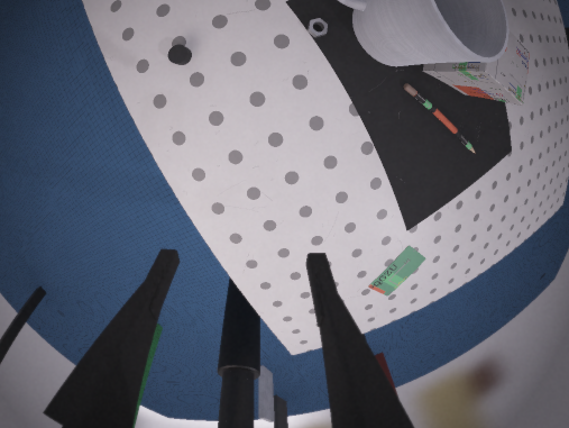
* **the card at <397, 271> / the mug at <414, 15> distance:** 314 millimetres
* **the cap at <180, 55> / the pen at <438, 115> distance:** 262 millimetres
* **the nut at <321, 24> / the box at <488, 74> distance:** 147 millimetres
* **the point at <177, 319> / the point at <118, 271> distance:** 575 millimetres
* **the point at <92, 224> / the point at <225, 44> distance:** 1458 millimetres
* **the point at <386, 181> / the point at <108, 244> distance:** 1533 millimetres
